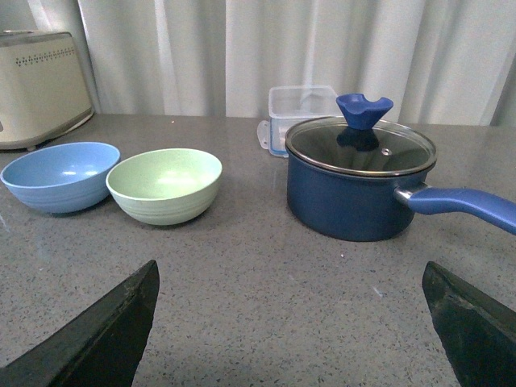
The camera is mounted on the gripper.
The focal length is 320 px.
Which is closer to where the photo was taken from, the green bowl at pixel (165, 184) or the dark blue lidded pot at pixel (362, 178)?
A. the green bowl
B. the dark blue lidded pot
Answer: B
How much is the width of the green bowl at pixel (165, 184)?
A. 0.06 m
B. 0.12 m
Answer: B
